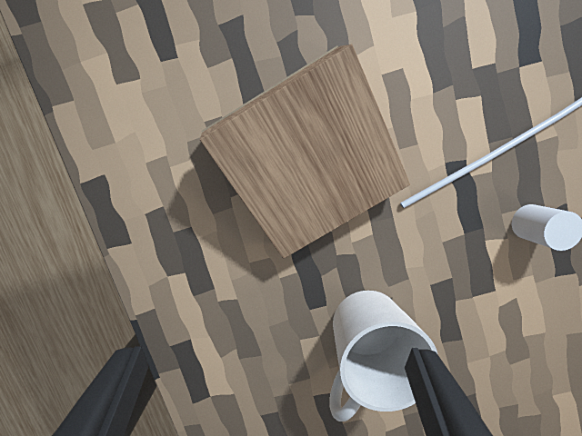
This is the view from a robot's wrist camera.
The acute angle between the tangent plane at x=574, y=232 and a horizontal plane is 0°.
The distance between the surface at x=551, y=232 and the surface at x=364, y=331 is 6.7 inches.
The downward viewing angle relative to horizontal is 80°.
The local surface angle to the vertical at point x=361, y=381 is 4°.
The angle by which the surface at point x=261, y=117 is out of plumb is 74°.
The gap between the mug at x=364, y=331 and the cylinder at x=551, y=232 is 4.8 inches.
